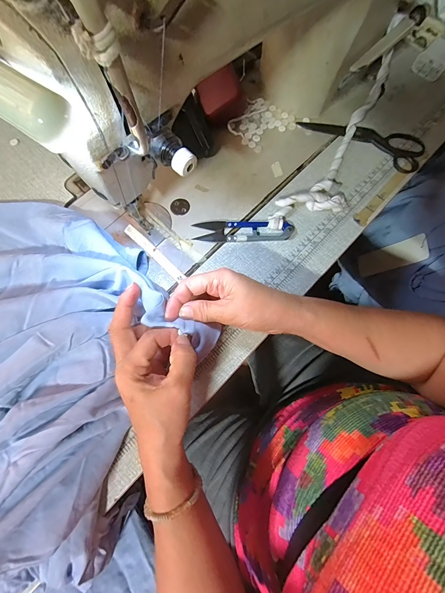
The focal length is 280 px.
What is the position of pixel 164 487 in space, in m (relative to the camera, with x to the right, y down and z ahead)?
(-0.048, 0.158, 0.231)

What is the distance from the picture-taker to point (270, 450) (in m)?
0.377

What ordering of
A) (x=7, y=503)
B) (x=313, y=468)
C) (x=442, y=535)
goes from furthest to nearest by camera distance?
(x=313, y=468) → (x=7, y=503) → (x=442, y=535)

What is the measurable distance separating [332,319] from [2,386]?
1.015ft

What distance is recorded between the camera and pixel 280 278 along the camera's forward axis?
331mm

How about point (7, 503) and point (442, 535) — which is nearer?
point (442, 535)

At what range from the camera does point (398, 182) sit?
37.3 cm

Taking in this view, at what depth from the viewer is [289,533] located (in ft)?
0.938

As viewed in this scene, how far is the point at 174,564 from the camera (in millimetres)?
230

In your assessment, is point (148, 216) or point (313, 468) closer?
point (313, 468)

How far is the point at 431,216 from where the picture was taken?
18.51 inches

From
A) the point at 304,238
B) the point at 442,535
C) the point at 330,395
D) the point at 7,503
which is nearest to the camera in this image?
the point at 442,535

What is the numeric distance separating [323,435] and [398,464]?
89 mm

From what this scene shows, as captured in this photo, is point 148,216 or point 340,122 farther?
point 340,122

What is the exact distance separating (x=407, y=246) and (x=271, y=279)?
321 mm

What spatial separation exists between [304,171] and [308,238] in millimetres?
101

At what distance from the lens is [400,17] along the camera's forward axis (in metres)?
0.358

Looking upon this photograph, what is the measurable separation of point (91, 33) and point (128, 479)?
0.331m

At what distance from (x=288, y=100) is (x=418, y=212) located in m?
0.295

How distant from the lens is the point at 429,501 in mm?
194

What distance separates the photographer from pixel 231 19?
0.191 m

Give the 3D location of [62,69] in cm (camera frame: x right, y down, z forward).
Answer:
(-8.3, -11.8, 14.5)

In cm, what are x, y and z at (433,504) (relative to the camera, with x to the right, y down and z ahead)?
(14.5, 14.3, 19.2)
